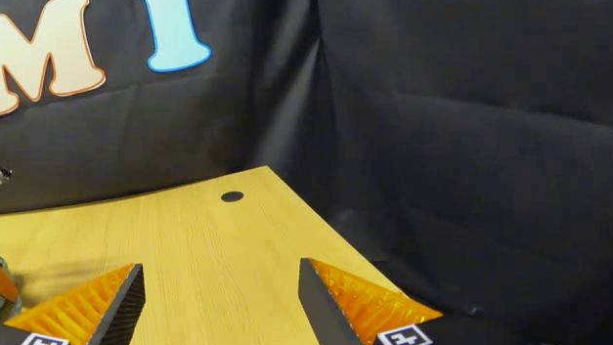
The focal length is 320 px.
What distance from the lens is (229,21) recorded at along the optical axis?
749mm

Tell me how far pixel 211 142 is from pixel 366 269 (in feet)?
1.89

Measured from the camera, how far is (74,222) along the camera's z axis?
0.62m

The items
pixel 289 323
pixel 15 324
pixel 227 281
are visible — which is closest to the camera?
pixel 15 324

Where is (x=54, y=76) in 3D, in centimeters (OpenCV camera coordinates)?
(-61.7, -26.2, 56.0)

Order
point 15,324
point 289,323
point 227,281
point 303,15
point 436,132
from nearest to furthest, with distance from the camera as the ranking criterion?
1. point 15,324
2. point 289,323
3. point 227,281
4. point 436,132
5. point 303,15

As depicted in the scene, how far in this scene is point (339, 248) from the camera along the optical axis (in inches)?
21.22

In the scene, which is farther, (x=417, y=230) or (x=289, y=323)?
(x=417, y=230)

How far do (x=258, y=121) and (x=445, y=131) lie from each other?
0.53 m

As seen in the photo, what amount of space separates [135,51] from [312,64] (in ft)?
1.79

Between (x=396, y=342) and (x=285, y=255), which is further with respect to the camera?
(x=285, y=255)

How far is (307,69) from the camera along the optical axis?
0.95m

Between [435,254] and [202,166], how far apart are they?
0.74 m

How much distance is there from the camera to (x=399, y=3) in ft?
2.22

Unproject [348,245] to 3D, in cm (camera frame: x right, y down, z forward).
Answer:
(8.0, 14.6, 54.2)

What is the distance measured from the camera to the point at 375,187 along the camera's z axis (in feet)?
3.20

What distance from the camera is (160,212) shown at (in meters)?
0.68

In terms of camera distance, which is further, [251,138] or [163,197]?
[251,138]

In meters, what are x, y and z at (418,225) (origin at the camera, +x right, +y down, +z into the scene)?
(0.339, 0.180, 0.877)

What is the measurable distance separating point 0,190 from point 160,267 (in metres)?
0.59

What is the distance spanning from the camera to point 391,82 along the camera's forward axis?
2.639 ft

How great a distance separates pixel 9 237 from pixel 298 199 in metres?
0.75

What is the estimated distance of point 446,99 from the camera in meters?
0.69
